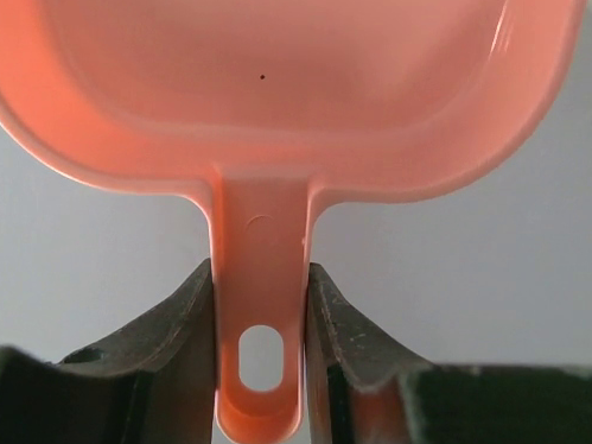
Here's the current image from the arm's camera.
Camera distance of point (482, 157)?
112mm.
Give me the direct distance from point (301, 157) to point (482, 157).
45mm.
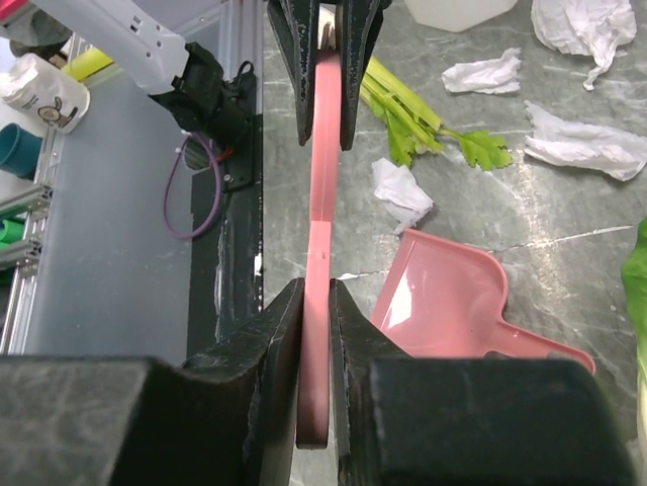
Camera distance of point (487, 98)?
446mm.
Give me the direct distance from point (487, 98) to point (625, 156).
154mm.
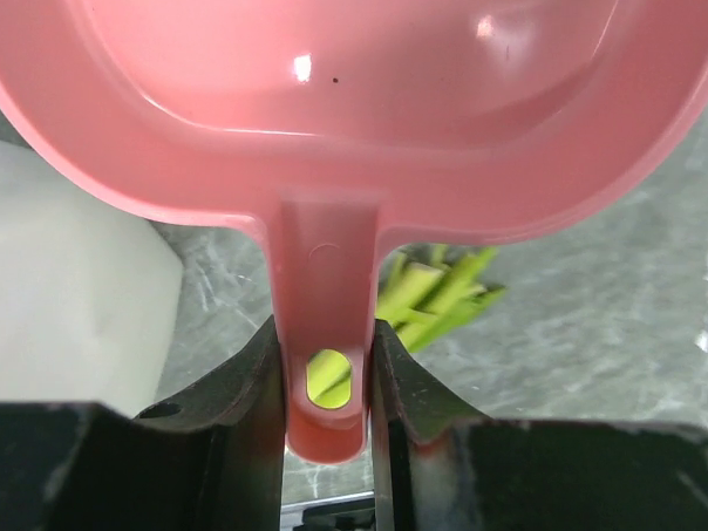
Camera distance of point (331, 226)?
107mm.
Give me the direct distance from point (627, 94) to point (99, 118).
117mm.
